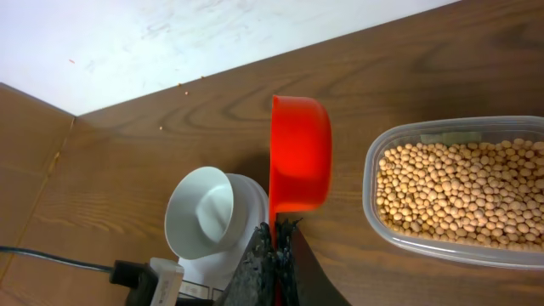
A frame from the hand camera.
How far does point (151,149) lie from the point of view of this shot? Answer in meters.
About 0.621 meters.
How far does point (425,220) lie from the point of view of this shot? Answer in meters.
About 0.244 meters.
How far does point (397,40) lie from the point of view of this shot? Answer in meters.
About 0.396 meters.
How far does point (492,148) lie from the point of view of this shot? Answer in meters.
About 0.243 meters.
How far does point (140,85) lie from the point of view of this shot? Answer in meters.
About 0.685 meters.
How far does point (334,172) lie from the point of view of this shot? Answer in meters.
About 0.369 meters.
